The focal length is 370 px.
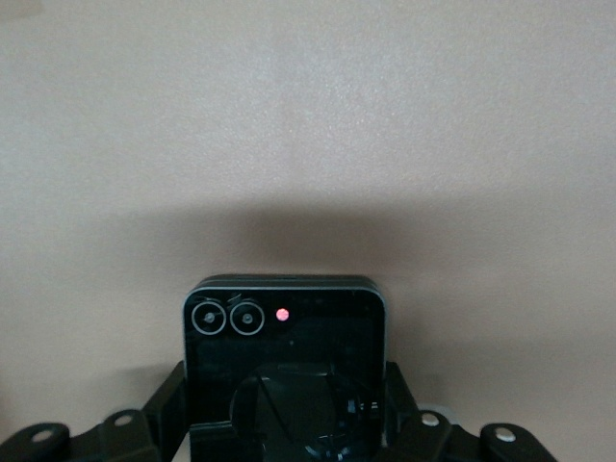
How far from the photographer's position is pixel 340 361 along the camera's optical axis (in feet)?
0.430

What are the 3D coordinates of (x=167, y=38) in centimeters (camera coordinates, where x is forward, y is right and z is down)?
(12.8, -5.0, -6.8)

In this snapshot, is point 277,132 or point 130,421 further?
point 277,132

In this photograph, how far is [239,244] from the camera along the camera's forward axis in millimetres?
140

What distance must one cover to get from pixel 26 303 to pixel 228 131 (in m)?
0.105

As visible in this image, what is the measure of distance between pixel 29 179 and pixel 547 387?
215 mm

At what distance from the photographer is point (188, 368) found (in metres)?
0.133

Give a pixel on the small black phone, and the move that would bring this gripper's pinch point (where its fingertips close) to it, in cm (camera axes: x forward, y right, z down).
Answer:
(283, 371), offset (-3.3, 0.1, -1.5)

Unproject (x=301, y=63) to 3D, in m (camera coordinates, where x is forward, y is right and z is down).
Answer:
(0.129, -0.003, -0.060)

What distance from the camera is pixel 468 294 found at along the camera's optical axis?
0.141 metres

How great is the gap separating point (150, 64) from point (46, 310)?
103 millimetres

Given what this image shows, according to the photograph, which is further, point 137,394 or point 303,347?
point 137,394

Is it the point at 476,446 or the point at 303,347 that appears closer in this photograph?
the point at 476,446

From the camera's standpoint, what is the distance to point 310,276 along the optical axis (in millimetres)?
139

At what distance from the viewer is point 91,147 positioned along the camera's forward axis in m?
0.135

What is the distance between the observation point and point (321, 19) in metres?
0.126

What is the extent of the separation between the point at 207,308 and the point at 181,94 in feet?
0.249

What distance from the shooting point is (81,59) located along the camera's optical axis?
0.130 meters
